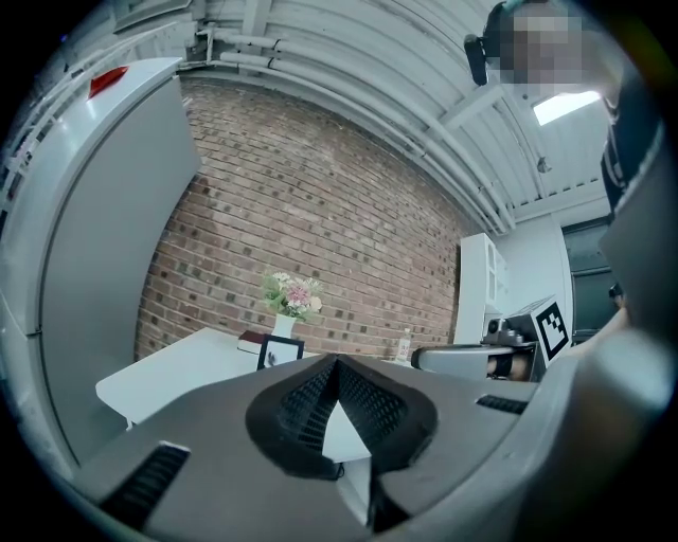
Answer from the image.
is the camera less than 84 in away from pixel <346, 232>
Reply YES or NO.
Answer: YES
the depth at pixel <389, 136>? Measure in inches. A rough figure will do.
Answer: About 50 in
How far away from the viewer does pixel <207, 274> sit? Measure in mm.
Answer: About 631 mm
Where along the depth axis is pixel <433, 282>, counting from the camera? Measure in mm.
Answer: About 1217 mm
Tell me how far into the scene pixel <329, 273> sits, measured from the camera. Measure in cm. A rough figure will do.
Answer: About 87 cm
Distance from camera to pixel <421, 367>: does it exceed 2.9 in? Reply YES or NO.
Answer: YES
